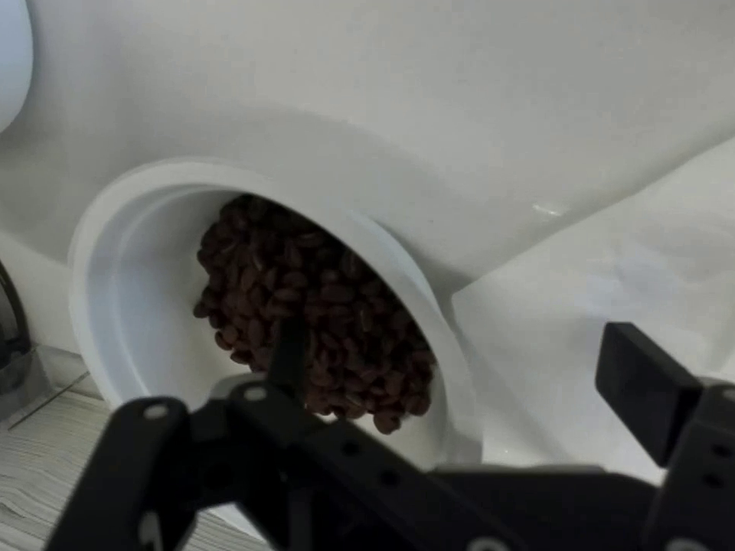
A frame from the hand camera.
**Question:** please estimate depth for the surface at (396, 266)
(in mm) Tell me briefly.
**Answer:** From where the picture was taken, the surface at (396, 266) is about 143 mm away.

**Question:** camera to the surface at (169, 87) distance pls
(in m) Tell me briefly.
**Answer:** The distance between the lens and the surface at (169, 87) is 0.209 m.

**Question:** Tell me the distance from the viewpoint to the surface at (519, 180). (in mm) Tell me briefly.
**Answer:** The depth of the surface at (519, 180) is 173 mm.

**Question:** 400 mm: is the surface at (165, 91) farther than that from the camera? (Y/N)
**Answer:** N

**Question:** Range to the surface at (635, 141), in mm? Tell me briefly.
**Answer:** In this image, the depth of the surface at (635, 141) is roughly 156 mm.

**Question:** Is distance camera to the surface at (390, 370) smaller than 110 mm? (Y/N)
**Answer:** N

